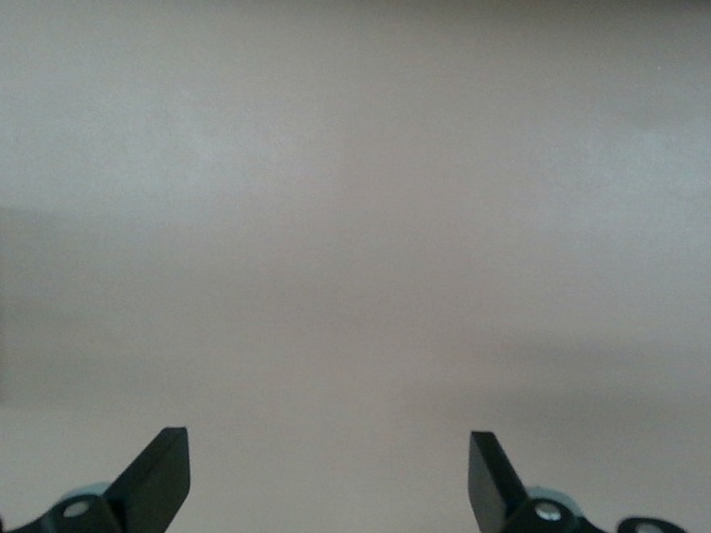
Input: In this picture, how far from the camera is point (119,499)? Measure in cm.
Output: Approx. 11.6cm
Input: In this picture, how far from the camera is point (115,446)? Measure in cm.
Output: Approx. 61.6cm
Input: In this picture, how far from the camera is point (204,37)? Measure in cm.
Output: Approx. 56.8cm
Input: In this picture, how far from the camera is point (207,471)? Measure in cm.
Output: Approx. 61.3cm
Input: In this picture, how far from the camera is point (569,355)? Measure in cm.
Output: Approx. 57.8cm
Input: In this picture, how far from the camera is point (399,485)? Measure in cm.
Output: Approx. 60.1cm
